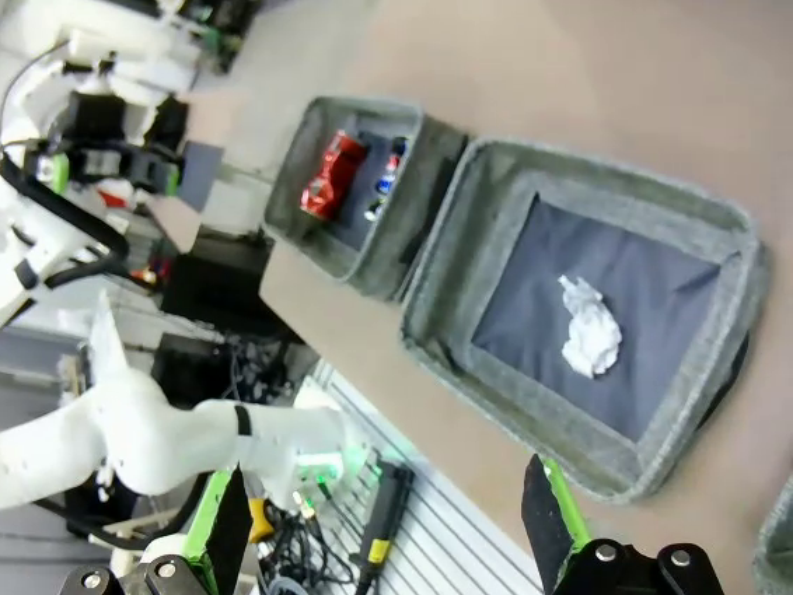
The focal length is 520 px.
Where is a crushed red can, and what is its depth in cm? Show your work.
Position in the image: (324, 196)
Endpoints: (313, 215), (355, 137)
Span in the image = √((355 - 313)² + (215 - 137)²) = 89 px
Real span ≈ 12.9 cm
Distance from the camera = focal length · real span / span in the image = 520 · 12.9 / 89 = 75.4 cm
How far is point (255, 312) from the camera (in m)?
2.040
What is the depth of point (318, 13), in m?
3.173
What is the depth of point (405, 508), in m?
0.746
